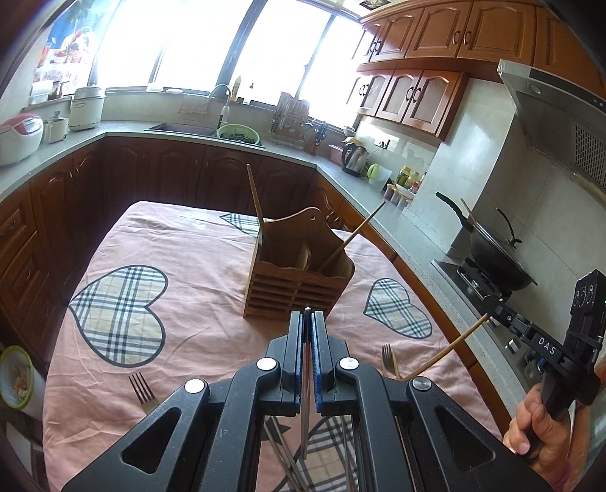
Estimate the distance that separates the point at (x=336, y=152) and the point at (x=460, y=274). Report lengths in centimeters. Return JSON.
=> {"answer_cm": 139.3}
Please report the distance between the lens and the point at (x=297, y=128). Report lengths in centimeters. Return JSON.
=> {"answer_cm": 158.4}
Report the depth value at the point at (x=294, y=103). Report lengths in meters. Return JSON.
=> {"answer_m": 1.479}
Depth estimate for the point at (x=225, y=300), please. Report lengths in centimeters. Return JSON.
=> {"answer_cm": 37.5}
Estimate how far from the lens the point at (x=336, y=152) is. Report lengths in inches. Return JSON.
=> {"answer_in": 67.8}
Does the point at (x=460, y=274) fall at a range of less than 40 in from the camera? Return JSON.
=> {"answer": true}
